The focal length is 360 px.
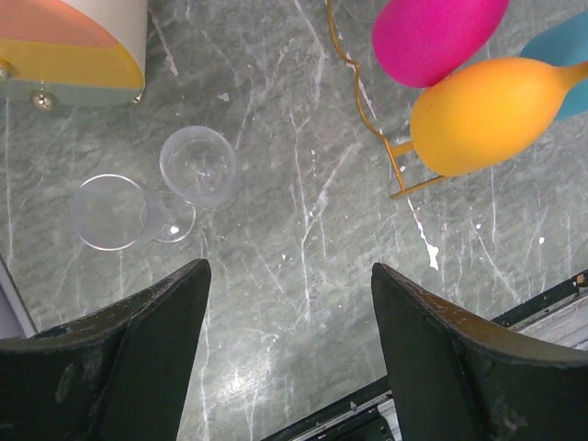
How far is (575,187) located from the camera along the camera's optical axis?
0.543 m

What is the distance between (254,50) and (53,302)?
40.7cm

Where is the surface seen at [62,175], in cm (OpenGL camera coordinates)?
(-28.2, 5.8, -43.7)

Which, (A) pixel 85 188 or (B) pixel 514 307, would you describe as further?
(B) pixel 514 307

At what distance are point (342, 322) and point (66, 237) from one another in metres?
0.367

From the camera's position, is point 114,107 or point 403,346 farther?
point 114,107

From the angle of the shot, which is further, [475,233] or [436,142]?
[475,233]

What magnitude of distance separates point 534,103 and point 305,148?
28.8 centimetres

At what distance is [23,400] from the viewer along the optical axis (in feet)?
0.171

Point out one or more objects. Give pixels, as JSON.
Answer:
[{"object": "clear glass", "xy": [197, 167]}]

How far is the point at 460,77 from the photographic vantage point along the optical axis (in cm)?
26.4

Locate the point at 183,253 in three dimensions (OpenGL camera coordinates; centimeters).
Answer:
(-14.0, -3.8, -45.8)

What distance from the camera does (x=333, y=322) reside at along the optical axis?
0.487 m

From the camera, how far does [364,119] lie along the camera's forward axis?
49.0cm

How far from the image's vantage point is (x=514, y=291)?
0.527 metres

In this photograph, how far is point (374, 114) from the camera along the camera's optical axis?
1.627 feet

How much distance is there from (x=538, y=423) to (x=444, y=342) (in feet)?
0.099

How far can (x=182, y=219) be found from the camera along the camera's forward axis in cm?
45.8
